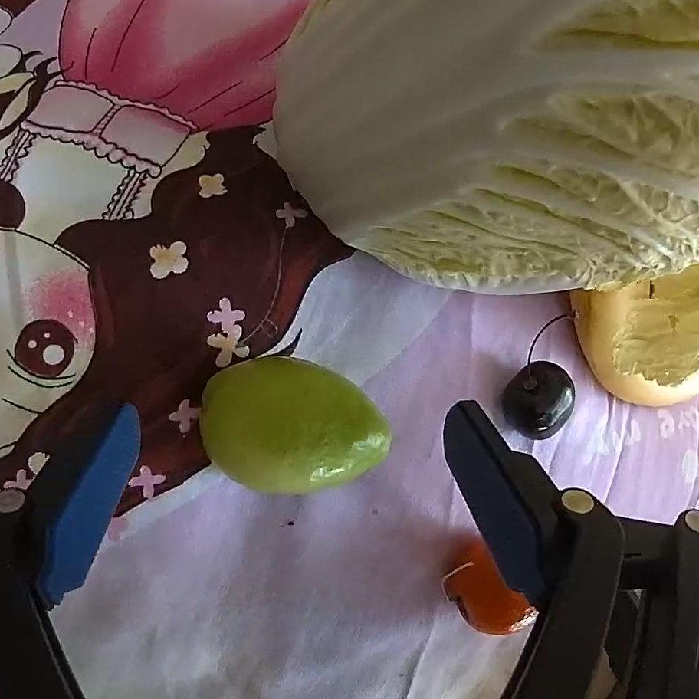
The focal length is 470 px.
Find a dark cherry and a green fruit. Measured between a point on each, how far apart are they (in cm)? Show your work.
Dark cherry: at (539, 397), depth ≈ 15.0 cm
Green fruit: at (283, 424), depth ≈ 12.5 cm
Offset in the image plane ≈ 9.2 cm
Depth offset = 15.0 - 12.5 = 2.5 cm
Distance = √(offset in the image plane² + depth offset²) = √(9.2² + 2.5²) = 9.5 cm
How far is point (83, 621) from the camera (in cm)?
11.4
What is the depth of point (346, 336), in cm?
16.0
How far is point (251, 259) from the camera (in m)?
0.161
